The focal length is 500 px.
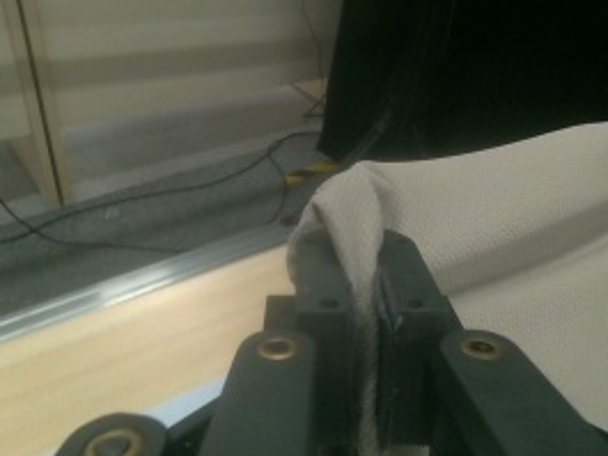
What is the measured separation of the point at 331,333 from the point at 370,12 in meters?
1.396

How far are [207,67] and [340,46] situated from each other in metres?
0.403

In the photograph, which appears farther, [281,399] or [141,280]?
[141,280]

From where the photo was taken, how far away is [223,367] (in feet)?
1.092

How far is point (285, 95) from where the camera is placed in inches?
88.81

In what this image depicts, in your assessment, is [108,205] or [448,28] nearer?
[448,28]

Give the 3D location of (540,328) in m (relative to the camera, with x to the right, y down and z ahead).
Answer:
(0.061, 0.026, 0.127)

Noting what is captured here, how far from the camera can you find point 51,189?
1401 mm

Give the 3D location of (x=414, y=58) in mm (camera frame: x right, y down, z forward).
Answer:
(291, -448, 1325)

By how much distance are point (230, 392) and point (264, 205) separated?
5.062ft

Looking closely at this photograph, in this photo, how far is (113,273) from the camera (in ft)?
4.160

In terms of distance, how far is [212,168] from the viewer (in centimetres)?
171.3

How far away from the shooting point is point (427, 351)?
7.6 centimetres

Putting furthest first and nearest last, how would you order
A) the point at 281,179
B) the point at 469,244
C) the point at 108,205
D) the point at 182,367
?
the point at 281,179 > the point at 108,205 > the point at 182,367 > the point at 469,244

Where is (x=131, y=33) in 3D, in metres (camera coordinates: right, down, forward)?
(-0.450, -0.509, 1.306)

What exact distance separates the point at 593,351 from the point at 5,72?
1.345 meters

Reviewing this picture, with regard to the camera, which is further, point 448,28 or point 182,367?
point 448,28

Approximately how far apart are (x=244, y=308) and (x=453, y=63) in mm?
1085

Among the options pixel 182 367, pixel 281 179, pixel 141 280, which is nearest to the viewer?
pixel 182 367

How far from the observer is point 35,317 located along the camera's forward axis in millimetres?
351

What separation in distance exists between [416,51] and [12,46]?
0.979 meters

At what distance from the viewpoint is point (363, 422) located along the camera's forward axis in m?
0.086

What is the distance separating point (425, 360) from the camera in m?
0.076
